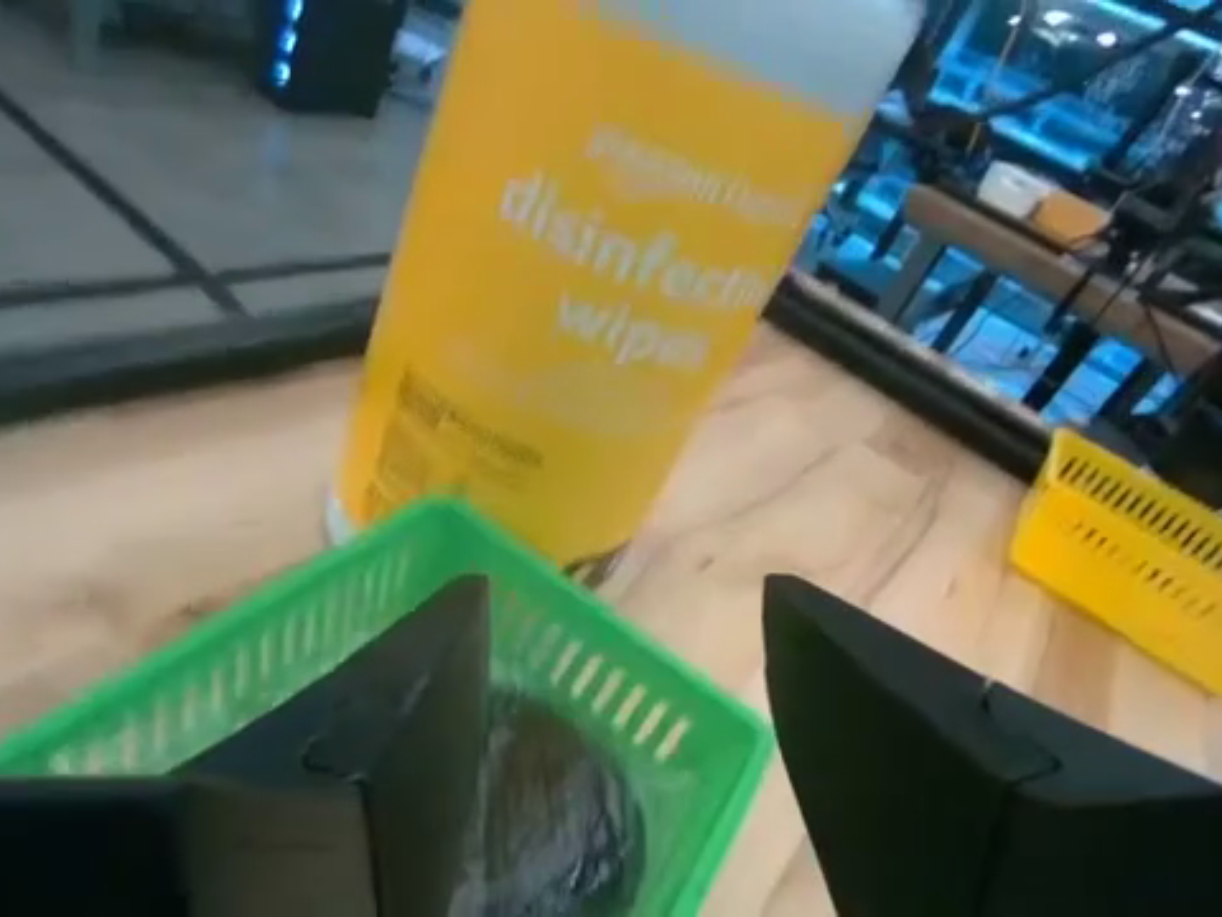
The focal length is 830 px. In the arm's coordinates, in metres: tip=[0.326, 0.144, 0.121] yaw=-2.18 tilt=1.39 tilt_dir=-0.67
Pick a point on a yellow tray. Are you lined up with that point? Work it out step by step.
Yellow tray: pixel (1210, 599)
Where the gripper would land if lowered straight down: below the image
Gap right in the image ≈ 0.365 m
Gap up in the image ≈ 0.239 m
Image right, in the arm's axes = (cos(yaw), sin(yaw)) = (cos(-2.18), sin(-2.18)) = (-0.572, -0.820)
Image up, in the arm's axes = (-sin(yaw), cos(yaw)) = (0.820, -0.572)
Move = gap right × image right + gap up × image up = 0.365 × (-0.572, -0.820) + 0.239 × (0.820, -0.572) = (-0.013, -0.436) m
Goal = tip + move = (0.326, 0.144) + (-0.013, -0.436) = (0.313, -0.292) m
Length of the move = √((-0.013)² + (-0.436)²) = 0.436 m
Lined up (within 0.02 m)? 0.436 ≥ 0.02, so no
